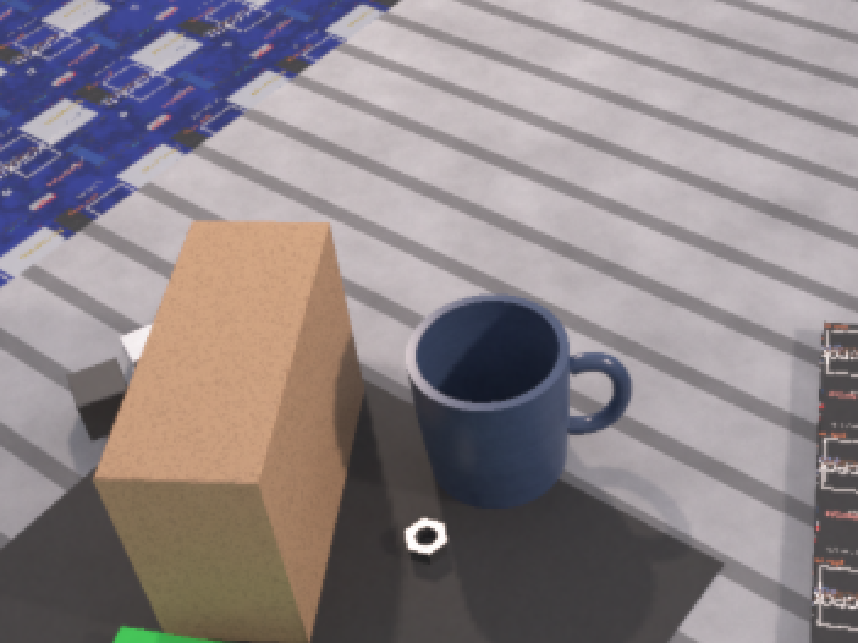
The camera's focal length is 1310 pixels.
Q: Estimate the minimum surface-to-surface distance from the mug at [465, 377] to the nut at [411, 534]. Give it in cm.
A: 2.2 centimeters
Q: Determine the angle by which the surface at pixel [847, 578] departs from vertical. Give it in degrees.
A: 90 degrees
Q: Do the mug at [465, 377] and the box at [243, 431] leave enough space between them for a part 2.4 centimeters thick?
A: Yes
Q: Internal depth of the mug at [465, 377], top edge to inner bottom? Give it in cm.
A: 7.2 centimeters
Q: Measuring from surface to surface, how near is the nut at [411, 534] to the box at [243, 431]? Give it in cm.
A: 4.0 centimeters
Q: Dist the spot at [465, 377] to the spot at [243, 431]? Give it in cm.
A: 17.3 centimeters
